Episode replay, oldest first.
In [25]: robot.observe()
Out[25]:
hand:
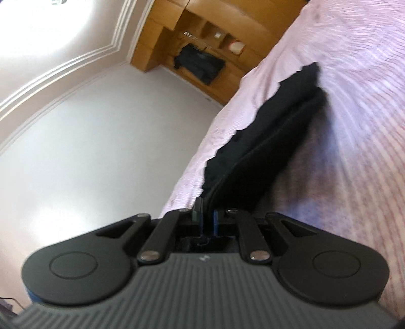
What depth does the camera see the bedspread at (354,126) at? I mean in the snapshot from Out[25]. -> That's 0.16m.
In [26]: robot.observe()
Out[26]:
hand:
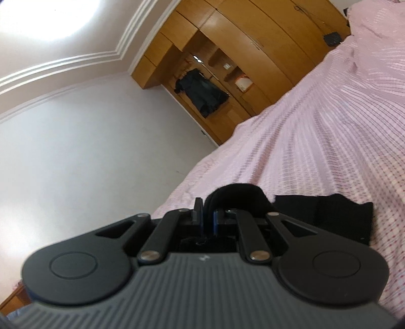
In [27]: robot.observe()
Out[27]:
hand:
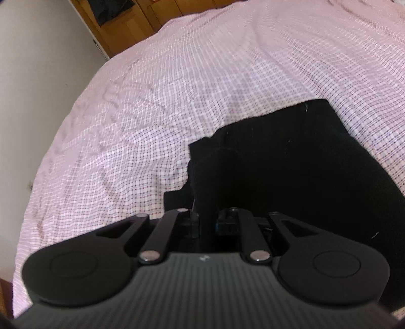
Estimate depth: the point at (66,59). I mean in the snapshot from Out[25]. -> 1.82m or so.
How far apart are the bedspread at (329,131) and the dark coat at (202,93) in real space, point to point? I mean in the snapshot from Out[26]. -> Roughly 3.12m in a straight line.
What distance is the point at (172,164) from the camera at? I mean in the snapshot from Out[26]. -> Roughly 2.87m from the viewpoint.
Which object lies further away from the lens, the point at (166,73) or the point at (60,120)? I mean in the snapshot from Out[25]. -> That's the point at (166,73).
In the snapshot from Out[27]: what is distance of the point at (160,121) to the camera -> About 0.34m from the camera.
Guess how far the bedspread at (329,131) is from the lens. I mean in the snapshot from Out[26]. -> Approximately 0.29m.
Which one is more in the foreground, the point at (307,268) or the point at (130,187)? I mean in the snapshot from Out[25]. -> I'd say the point at (307,268).
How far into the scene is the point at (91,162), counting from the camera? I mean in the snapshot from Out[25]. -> Looks like 2.03m.
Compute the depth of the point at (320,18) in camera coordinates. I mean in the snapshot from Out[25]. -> Maybe 0.46m.
